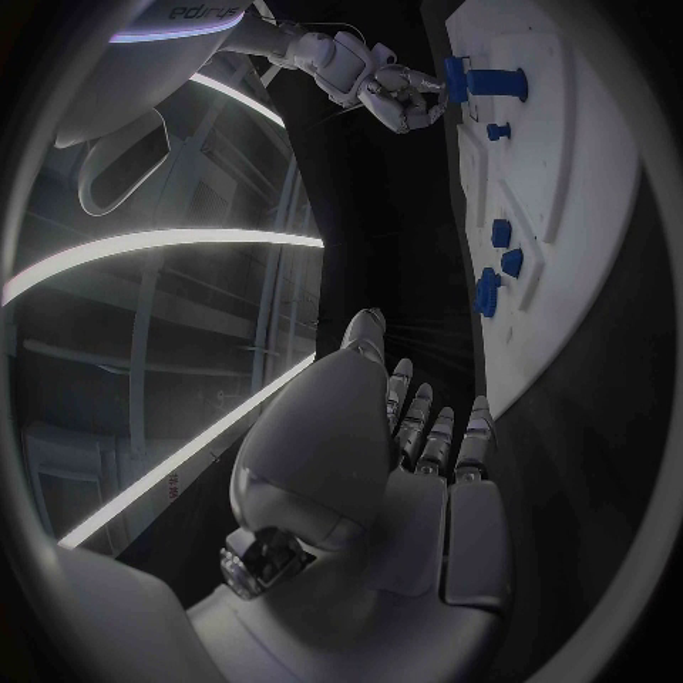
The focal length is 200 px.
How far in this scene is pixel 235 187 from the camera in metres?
2.008

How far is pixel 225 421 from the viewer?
1.342 meters

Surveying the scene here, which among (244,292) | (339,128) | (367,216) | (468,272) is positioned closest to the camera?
(468,272)

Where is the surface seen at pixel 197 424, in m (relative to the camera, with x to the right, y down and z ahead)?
(-1.751, 0.786, 1.804)

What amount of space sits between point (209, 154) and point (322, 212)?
182.0 cm

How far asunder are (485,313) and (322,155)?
152.9cm

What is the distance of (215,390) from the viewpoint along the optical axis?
1.963m

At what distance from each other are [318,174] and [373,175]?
1.534 feet

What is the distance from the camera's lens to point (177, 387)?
1.615 metres

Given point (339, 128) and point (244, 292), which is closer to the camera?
point (339, 128)

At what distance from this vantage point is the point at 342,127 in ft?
3.288

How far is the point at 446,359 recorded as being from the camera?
42.65 inches

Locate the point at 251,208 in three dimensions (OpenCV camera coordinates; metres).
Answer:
(-1.288, -1.491, 2.230)

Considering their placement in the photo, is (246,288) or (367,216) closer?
(367,216)

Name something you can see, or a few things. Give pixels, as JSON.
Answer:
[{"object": "blue cylinders", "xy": [477, 80]}]

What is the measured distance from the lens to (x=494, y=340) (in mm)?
210

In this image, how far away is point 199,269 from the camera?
1.711 meters

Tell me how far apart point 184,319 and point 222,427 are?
1083 millimetres
